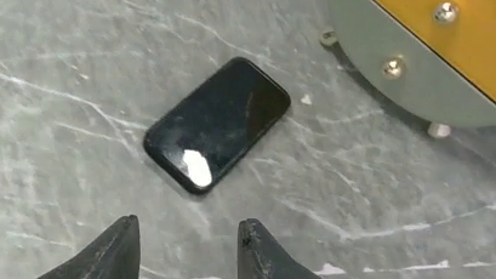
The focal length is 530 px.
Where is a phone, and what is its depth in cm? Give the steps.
Location: (201, 137)
Edges: (189, 95), (246, 152)
Apparent size = sqrt((246 - 189)^2 + (152 - 95)^2) = 81 px
True size: about 7.6 cm
Distance = focal length * true size / apparent size = 530 * 7.6 / 81 = 49.7 cm
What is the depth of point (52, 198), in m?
0.42
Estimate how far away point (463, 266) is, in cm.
50.1
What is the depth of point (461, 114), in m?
0.50
